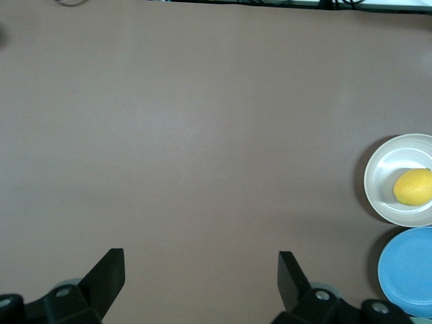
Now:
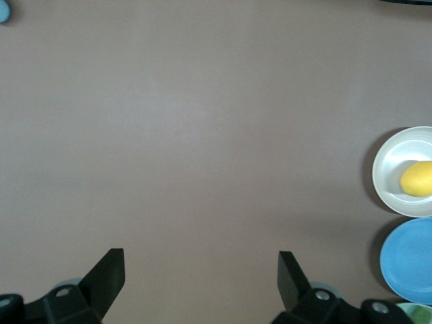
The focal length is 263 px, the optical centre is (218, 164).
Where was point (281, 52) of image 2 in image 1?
[265, 65]
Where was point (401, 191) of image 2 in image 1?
[395, 200]
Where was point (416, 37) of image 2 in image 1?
[399, 45]
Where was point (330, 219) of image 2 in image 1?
[324, 231]
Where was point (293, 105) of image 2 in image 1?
[280, 117]
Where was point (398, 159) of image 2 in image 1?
[390, 167]
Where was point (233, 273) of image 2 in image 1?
[227, 290]
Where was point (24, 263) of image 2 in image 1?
[14, 288]
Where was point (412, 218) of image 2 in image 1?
[407, 228]
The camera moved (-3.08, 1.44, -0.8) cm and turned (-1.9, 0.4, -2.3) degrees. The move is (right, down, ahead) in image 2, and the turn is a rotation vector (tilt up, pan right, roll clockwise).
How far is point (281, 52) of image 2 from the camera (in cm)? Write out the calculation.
Match in image 1: (265, 65)
Lens distortion: small
Corrected for the turn = (265, 65) rotated by (1.9, -0.4, 2.3) degrees = (268, 57)
Disparity in x = 268 - 281 = -13 px
Pixels from centre = 268 - 218 = 50 px
Depth = (focal length * move right - pixels from centre * move ahead) / disparity = (263 * (-3.08) - 50 * (-0.8)) / (-13) = (-810.04 - (-40)) / (-13) = -770.04 / (-13) = 59.2 cm
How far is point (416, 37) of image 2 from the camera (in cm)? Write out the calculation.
Match in image 1: (399, 45)
Lens distortion: small
Corrected for the turn = (399, 45) rotated by (1.9, -0.4, 2.3) degrees = (404, 42)
Disparity in x = 404 - 416 = -12 px
Pixels from centre = 404 - 218 = 186 px
Depth = (focal length * move right - pixels from centre * move ahead) / disparity = (263 * (-3.08) - 186 * (-0.8)) / (-12) = (-810.04 - (-148.8)) / (-12) = -661.24 / (-12) = 55.1 cm
